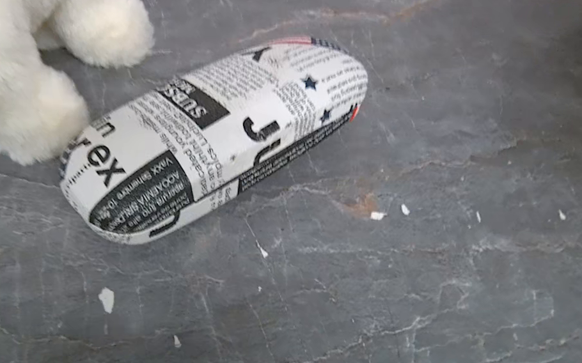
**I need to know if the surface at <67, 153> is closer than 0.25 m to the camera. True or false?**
True

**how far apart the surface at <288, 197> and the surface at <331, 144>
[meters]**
0.042

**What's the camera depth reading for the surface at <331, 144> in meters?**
0.242

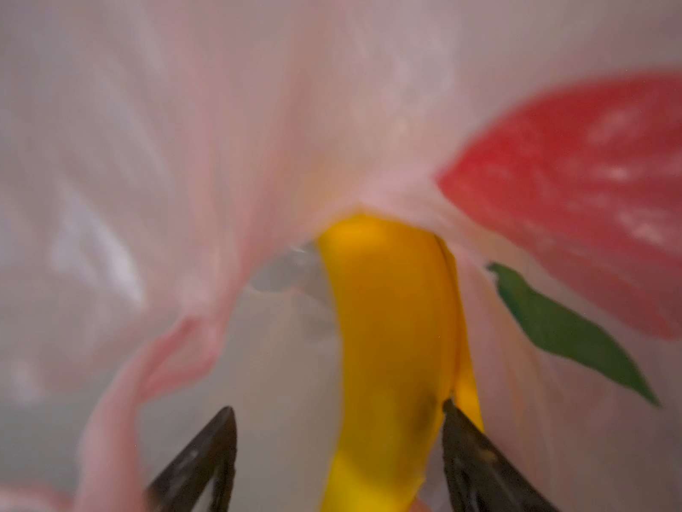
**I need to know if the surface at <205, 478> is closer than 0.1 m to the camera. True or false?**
True

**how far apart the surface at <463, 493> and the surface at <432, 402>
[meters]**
0.055

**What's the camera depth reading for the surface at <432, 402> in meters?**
0.134

